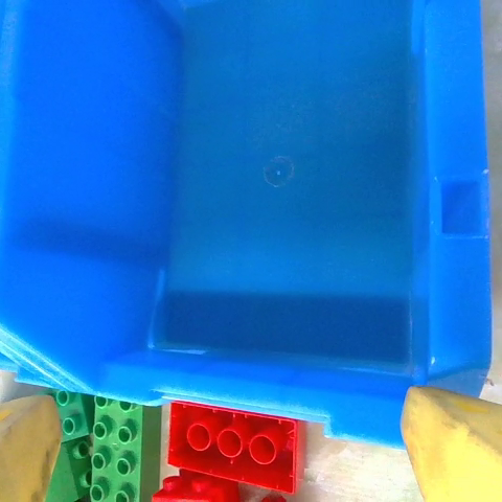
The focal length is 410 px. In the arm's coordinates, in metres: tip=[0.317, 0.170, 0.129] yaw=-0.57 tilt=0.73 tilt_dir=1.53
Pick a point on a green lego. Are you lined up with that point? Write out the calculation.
Green lego: at (128, 429)
Going straight down, the gripper lands at: (301, 377)
Error right in the picture ~ -0.100 m
Error up in the picture ~ -0.032 m
Picture right, in the arm's axes = (cos(yaw), sin(yaw)) = (cos(-0.57), sin(-0.57)) = (0.842, -0.540)
Picture up, in the arm's axes = (-sin(yaw), cos(yaw)) = (0.540, 0.842)
Move = error right * picture right + error up * picture up = -0.100 * (0.842, -0.540) + (-0.032) * (0.540, 0.842) = (-0.101, 0.027) m
Goal = tip + move = (0.317, 0.170) + (-0.101, 0.027) = (0.216, 0.197) m
Distance to move = sqrt((-0.101)**2 + 0.027**2) = 0.105 m
Lined up (within 0.02 m)? 0.105 >= 0.02, so no
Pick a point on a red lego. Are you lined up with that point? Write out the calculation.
Red lego: at (253, 449)
Going straight down, the gripper lands at: (301, 377)
Error right in the picture ~ -0.033 m
Error up in the picture ~ -0.036 m
Picture right, in the arm's axes = (cos(yaw), sin(yaw)) = (cos(-0.57), sin(-0.57)) = (0.842, -0.540)
Picture up, in the arm's axes = (-sin(yaw), cos(yaw)) = (0.540, 0.842)
Move = error right * picture right + error up * picture up = -0.033 * (0.842, -0.540) + (-0.036) * (0.540, 0.842) = (-0.047, -0.012) m
Goal = tip + move = (0.317, 0.170) + (-0.047, -0.012) = (0.270, 0.158) m
Distance to move = sqrt((-0.047)**2 + (-0.012)**2) = 0.049 m
Lined up (within 0.02 m)? 0.049 >= 0.02, so no
